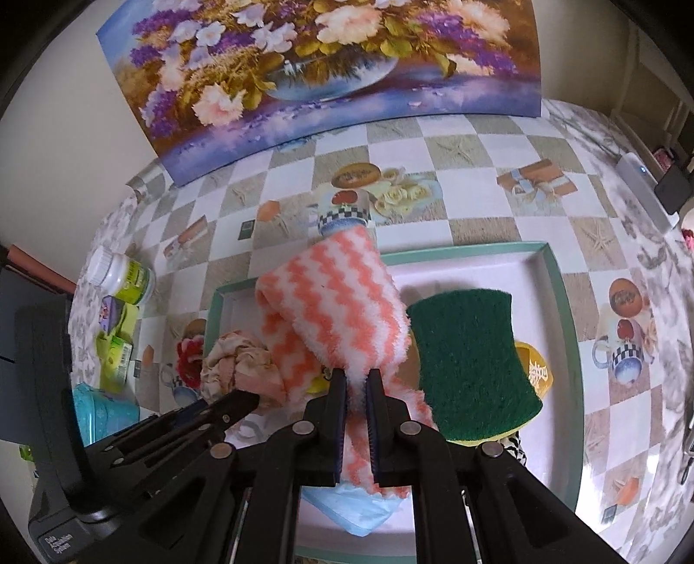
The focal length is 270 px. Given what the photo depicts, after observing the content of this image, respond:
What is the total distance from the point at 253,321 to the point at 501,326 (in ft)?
0.671

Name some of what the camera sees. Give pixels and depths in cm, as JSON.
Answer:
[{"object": "tray", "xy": [556, 278], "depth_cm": 15.8}, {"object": "cloth", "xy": [342, 304], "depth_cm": 14.4}]

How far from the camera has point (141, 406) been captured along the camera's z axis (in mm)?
253

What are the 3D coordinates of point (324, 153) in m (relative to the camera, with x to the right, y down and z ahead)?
(-0.033, -0.187, 0.289)

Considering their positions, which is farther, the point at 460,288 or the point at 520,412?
the point at 460,288

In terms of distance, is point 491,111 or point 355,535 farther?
point 491,111

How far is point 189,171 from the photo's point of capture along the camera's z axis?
1.133 feet

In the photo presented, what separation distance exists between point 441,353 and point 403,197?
162mm

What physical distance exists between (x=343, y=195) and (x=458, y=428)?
0.772ft

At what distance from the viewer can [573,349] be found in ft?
0.462

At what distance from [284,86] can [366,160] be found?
0.515 feet

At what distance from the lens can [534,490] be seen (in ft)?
0.144

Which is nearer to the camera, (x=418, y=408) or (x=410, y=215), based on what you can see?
(x=418, y=408)

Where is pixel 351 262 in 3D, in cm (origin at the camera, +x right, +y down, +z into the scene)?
(0.0, -2.6, 16.1)

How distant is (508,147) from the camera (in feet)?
0.750

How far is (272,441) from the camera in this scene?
0.225 feet

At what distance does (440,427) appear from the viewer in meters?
0.122

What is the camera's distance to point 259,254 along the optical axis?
10.44 inches
